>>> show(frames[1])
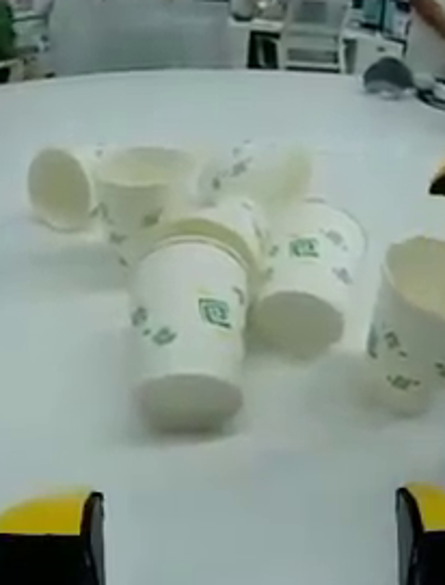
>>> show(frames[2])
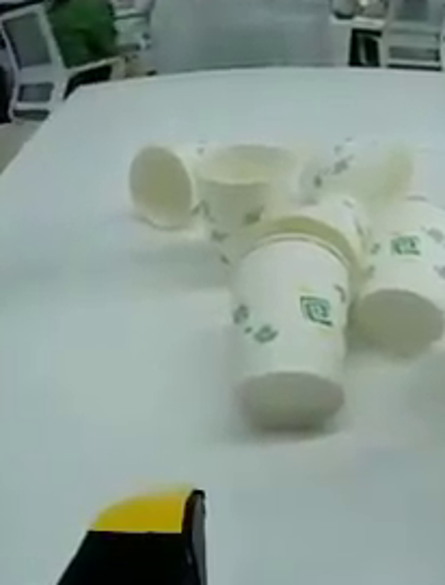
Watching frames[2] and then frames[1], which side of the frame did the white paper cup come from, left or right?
right
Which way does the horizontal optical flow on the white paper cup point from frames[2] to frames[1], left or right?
left
